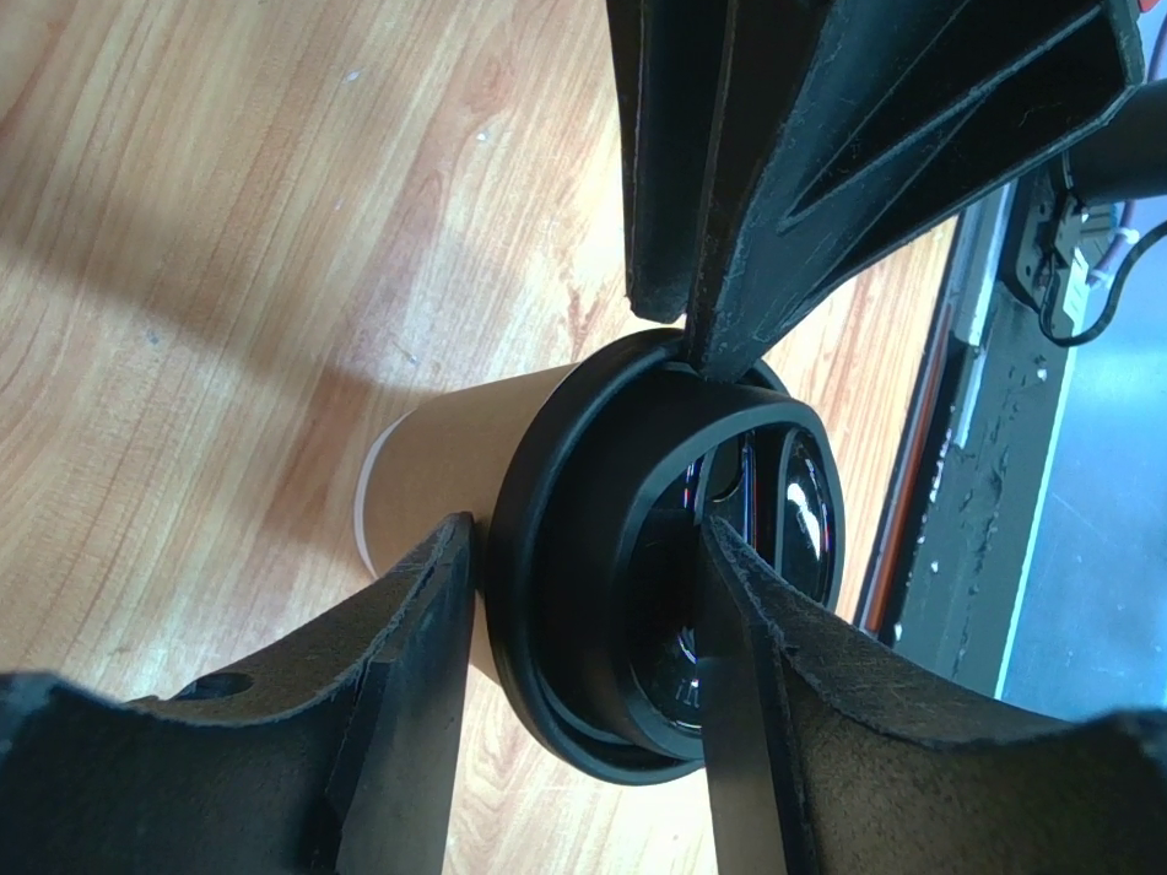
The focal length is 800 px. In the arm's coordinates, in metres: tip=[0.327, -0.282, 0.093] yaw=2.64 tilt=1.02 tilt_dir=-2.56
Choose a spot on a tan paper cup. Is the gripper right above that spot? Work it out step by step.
Tan paper cup: pixel (437, 459)
Where the gripper would land: (583, 542)
Offset right in the image ≈ -0.012 m
Offset up in the image ≈ 0.014 m
Image right, in the arm's axes = (cos(yaw), sin(yaw)) = (cos(2.64), sin(2.64)) = (-0.877, 0.481)
Image up, in the arm's axes = (-sin(yaw), cos(yaw)) = (-0.481, -0.877)
Move = offset right × image right + offset up × image up = -0.012 × (-0.877, 0.481) + 0.014 × (-0.481, -0.877) = (0.004, -0.018) m
Target = tip + move = (0.327, -0.282) + (0.004, -0.018) = (0.331, -0.300) m
Length of the move = √(0.004² + (-0.018)²) = 0.018 m
Lined up (within 0.02 m)? 0.018 < 0.02, so yes
